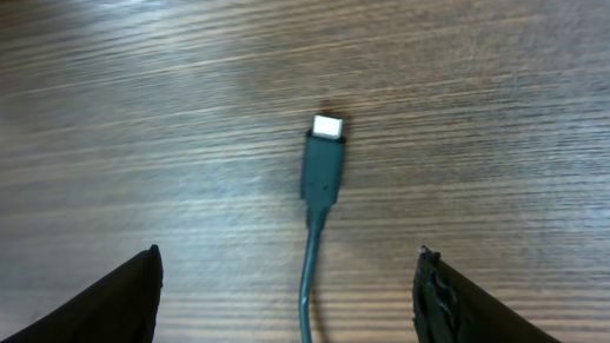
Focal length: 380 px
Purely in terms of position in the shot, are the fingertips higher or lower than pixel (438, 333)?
higher
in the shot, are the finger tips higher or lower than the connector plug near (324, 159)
lower
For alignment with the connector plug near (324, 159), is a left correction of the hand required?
no
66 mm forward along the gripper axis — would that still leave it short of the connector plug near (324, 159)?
no
